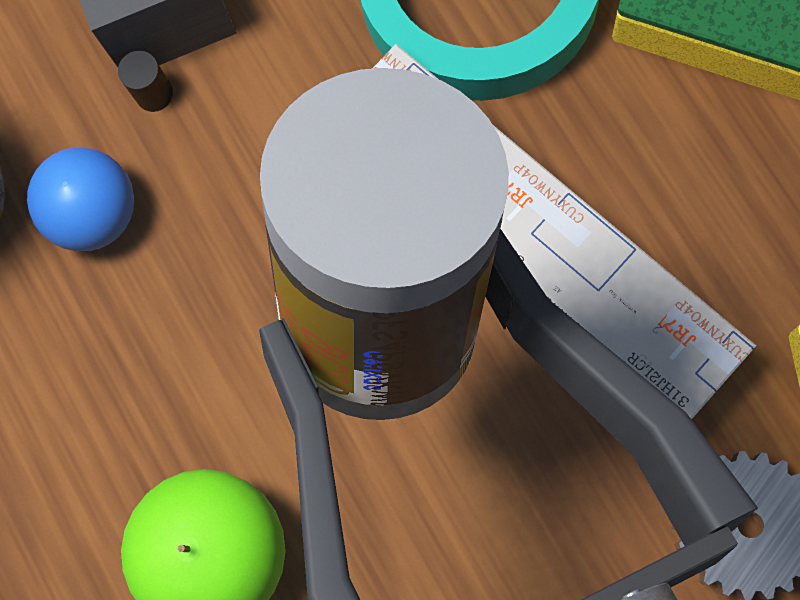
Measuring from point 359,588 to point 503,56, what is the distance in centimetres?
22.3

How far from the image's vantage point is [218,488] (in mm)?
497

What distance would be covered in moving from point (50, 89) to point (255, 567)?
9.26 inches

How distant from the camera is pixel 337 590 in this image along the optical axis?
33.7 centimetres

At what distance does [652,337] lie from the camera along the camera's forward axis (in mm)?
512

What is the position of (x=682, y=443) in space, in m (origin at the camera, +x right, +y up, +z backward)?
(0.075, -0.038, -0.355)

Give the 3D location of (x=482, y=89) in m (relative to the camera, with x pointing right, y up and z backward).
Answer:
(0.034, 0.088, -0.559)

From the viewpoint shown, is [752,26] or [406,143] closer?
[406,143]

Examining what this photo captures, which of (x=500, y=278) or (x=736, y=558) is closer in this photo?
(x=500, y=278)

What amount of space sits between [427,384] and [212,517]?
0.473 feet

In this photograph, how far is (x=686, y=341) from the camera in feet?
1.675

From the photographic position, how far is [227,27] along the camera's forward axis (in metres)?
0.577

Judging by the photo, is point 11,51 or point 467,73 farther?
point 11,51

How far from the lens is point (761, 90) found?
1.854 ft

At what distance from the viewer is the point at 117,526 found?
54.4 cm

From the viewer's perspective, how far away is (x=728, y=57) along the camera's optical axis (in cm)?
54.7

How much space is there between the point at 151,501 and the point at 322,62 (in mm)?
205

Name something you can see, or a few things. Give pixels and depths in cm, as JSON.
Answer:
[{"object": "bottle", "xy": [383, 235], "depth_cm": 31.3}]
